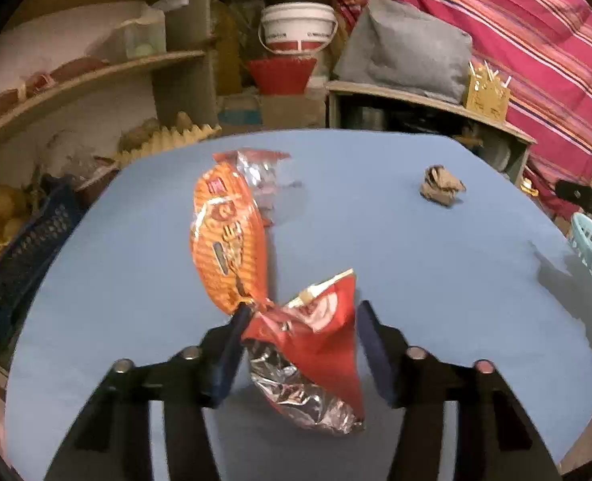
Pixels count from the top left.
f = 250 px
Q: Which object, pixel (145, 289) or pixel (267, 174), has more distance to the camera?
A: Pixel (267, 174)
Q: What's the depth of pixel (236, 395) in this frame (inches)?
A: 4.8 inches
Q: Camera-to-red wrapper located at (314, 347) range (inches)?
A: 4.0 inches
